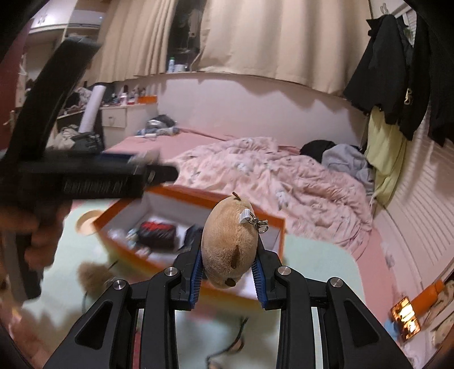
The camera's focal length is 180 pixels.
How far away from the viewer does the tan plush at (229, 242) sit?
Answer: 8.3cm or so.
would the tan plush at (229, 242) be more than 6cm across
Answer: no
